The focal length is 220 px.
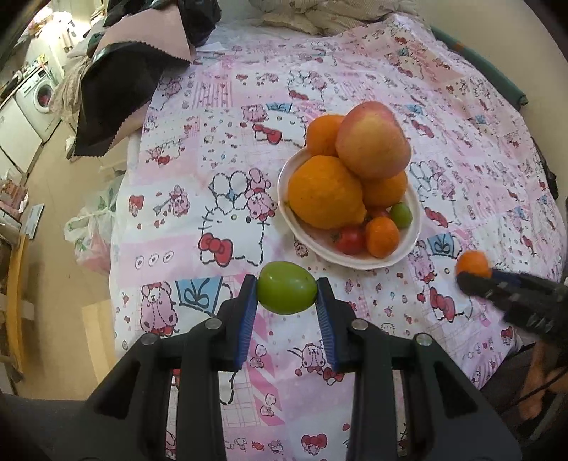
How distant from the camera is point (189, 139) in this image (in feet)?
1.024

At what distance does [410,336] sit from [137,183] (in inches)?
16.77

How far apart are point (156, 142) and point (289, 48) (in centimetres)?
58.2

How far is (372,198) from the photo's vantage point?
25.3 cm

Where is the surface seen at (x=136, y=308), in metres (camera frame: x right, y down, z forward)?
(-0.165, 0.090, 0.190)

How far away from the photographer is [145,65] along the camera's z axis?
0.261 metres

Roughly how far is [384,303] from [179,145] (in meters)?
0.371

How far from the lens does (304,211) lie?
0.229 metres

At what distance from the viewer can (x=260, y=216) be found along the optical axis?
0.260 m

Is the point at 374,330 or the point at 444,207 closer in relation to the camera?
the point at 374,330

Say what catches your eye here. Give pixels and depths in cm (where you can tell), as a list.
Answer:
- large pink-red apple (373, 140): 17.2 cm
- shallow white ceramic bowl (355, 259): 23.0 cm
- small round orange mandarin (472, 262)

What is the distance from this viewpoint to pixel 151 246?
0.233 meters

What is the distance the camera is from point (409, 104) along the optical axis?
1.361 ft

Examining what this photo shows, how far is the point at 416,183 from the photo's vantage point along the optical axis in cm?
31.9

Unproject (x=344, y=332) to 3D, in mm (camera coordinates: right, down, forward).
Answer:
(23, 40, 75)

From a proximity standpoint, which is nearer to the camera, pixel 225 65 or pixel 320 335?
pixel 320 335

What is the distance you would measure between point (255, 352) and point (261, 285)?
0.124 m

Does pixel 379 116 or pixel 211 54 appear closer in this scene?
pixel 379 116
